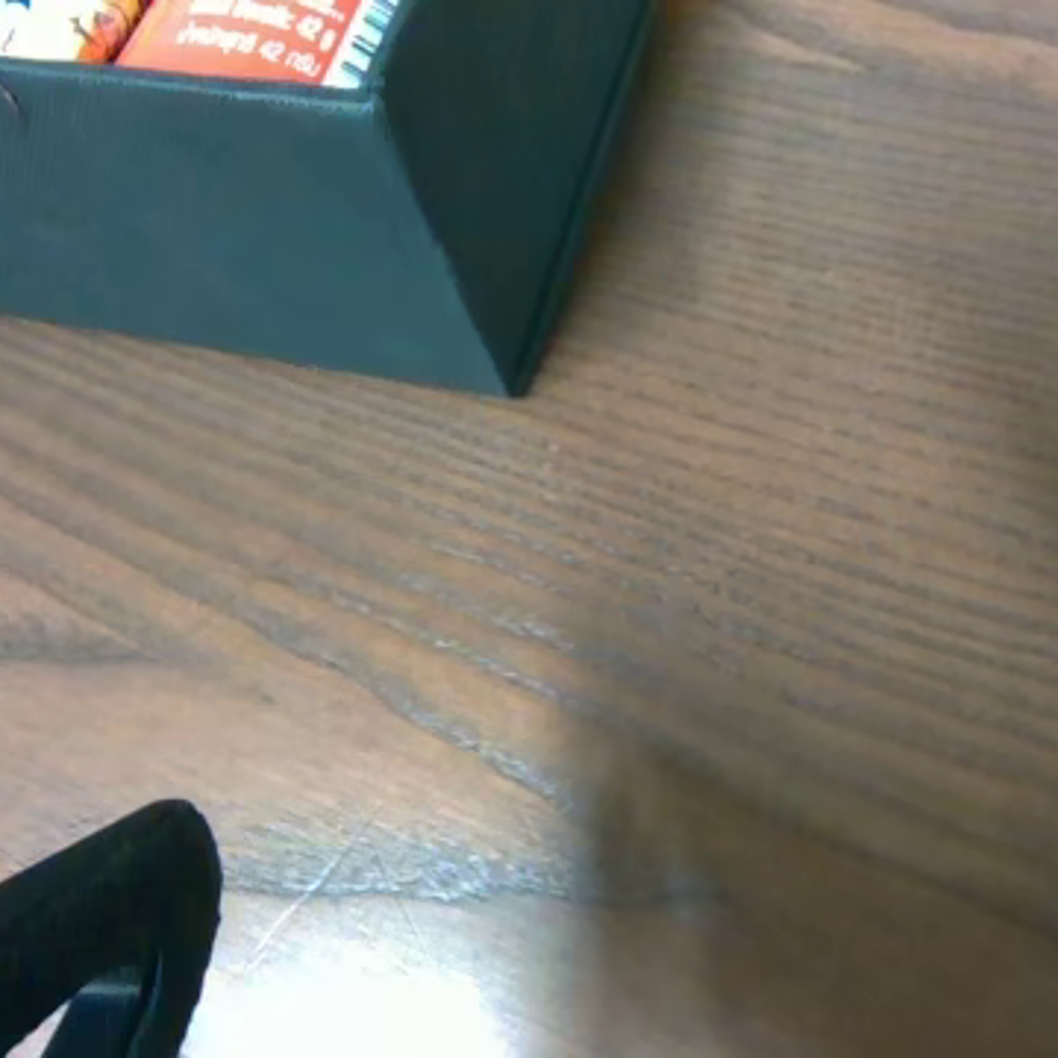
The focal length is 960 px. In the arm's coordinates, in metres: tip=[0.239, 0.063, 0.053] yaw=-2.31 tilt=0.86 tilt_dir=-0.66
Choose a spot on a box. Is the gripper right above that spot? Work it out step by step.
Box: pixel (310, 224)
Where the gripper would land: (699, 909)
Error right in the picture ≈ -0.058 m
Error up in the picture ≈ 0.099 m
Picture right, in the arm's axes = (cos(yaw), sin(yaw)) = (cos(-2.31), sin(-2.31)) = (-0.674, -0.739)
Picture up, in the arm's axes = (-sin(yaw), cos(yaw)) = (0.739, -0.674)
Move = error right · picture right + error up · picture up = -0.058 · (-0.674, -0.739) + 0.099 · (0.739, -0.674) = (0.112, -0.024) m
New position = tip + move = (0.239, 0.063) + (0.112, -0.024) = (0.351, 0.039) m
Length of the move = √(0.112² + (-0.024)²) = 0.115 m
Lined up (within 0.02 m)? 0.115 ≥ 0.02, so no
